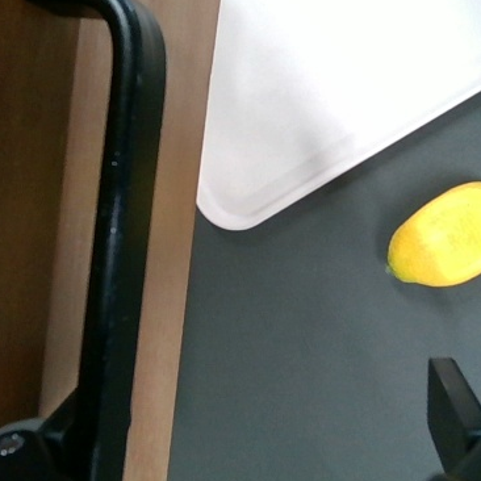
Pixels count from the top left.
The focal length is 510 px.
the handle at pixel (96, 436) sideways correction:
Left by 3 centimeters
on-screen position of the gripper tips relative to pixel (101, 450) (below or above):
Above
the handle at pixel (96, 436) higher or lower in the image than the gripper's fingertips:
Lower
